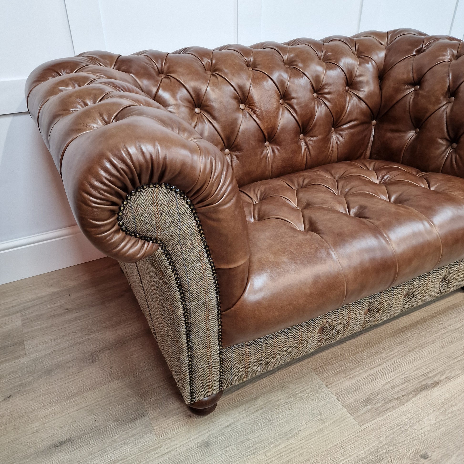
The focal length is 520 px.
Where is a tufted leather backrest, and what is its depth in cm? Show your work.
Pixel: (271, 100)
Opposite edges: (115, 68), (379, 107)
Size in the image = √((379 − 115)² + (107 − 68)²) = 267 px
Actual size ≈ 97.1 cm
Distance from the camera = focal length × actual size ÷ size in the image = 520 × 97.1 ÷ 267 = 189.1 cm
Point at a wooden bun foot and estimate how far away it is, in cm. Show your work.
Pixel: (205, 404)
Opposite edges: (192, 412), (222, 395)
Size in the image = √((222 − 192)² + (412 − 395)²) = 34 px
Actual size ≈ 9.4 cm
Distance from the camera = focal length × actual size ÷ size in the image = 520 × 9.4 ÷ 34 = 143.8 cm
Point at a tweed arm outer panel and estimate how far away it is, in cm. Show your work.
Pixel: (177, 287)
Opposite edges: (151, 185), (204, 396)
Size in the image = √((204 − 151)² + (396 − 185)²) = 218 px
Actual size ≈ 52.4 cm
Distance from the camera = focal length × actual size ÷ size in the image = 520 × 52.4 ÷ 218 = 125.0 cm
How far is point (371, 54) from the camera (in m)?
2.036
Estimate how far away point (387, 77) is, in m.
2.040
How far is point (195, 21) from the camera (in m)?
2.014
